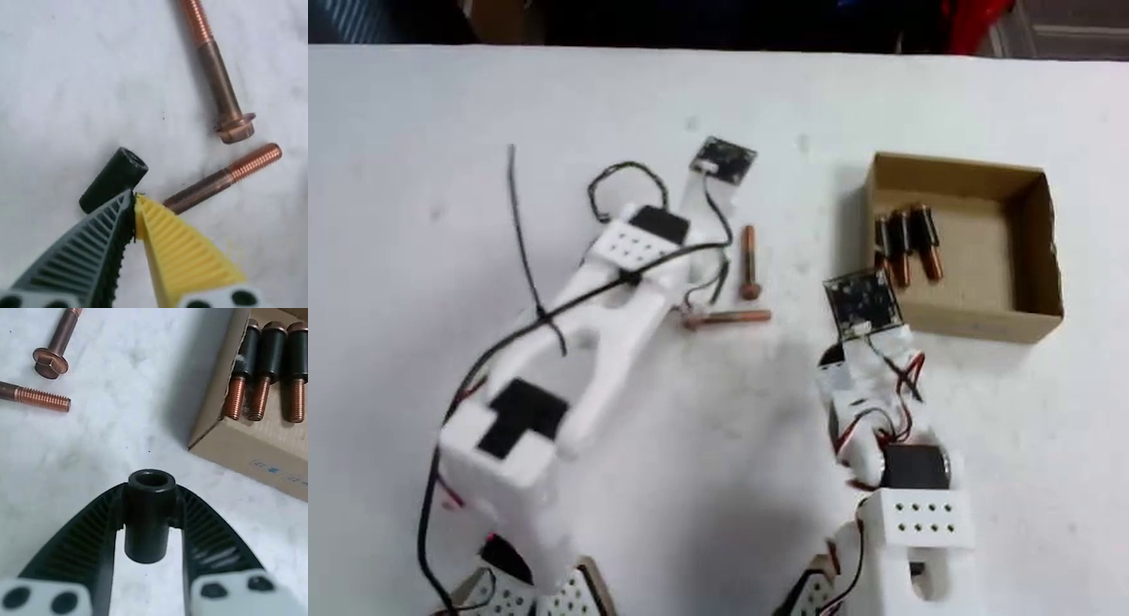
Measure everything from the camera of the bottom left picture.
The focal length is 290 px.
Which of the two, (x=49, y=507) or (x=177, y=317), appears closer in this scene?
(x=49, y=507)

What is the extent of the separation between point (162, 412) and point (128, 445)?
0.034m

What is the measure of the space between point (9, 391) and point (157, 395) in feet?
0.293

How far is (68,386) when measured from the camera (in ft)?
0.624

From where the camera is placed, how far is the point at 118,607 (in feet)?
0.501

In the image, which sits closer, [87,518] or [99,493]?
[87,518]

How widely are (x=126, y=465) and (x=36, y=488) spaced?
5.2cm

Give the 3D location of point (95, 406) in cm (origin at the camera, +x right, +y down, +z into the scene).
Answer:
(-3.8, -3.6, 18.8)

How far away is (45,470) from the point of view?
17.1cm

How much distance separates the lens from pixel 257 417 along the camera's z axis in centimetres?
18.9

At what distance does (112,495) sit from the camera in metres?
0.125

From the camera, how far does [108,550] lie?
0.099 metres

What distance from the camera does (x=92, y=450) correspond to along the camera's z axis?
17.9cm

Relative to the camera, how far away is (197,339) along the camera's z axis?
219 millimetres

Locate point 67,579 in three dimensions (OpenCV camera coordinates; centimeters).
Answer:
(-2.4, 3.3, 8.3)

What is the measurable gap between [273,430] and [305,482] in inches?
2.05

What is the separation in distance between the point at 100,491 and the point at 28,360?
9.9 centimetres

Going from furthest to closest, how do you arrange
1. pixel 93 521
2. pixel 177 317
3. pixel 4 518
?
pixel 177 317 → pixel 4 518 → pixel 93 521

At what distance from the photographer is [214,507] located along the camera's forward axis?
0.584 ft

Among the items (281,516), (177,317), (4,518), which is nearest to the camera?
(4,518)

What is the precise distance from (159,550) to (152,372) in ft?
0.415

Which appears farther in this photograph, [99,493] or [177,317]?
[177,317]

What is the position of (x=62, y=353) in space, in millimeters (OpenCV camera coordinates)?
(-57, -68, 185)
